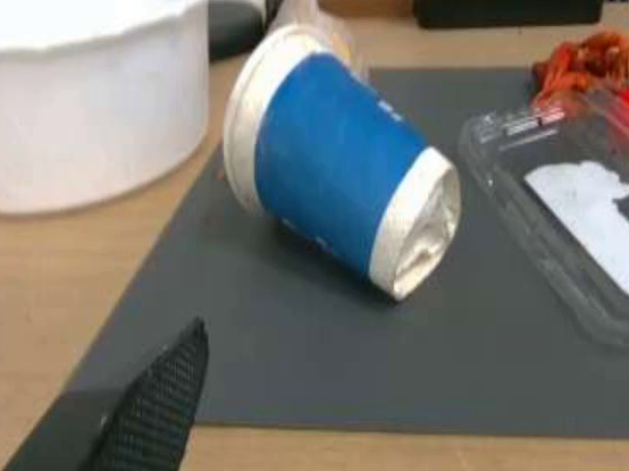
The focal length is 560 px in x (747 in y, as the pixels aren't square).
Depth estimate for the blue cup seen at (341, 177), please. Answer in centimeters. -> 28 centimeters
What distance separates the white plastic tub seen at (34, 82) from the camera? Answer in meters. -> 0.34 meters
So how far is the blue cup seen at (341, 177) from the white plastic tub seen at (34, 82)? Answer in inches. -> 8 inches
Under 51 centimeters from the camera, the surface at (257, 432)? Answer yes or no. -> yes
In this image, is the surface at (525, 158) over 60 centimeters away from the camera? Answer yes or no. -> no
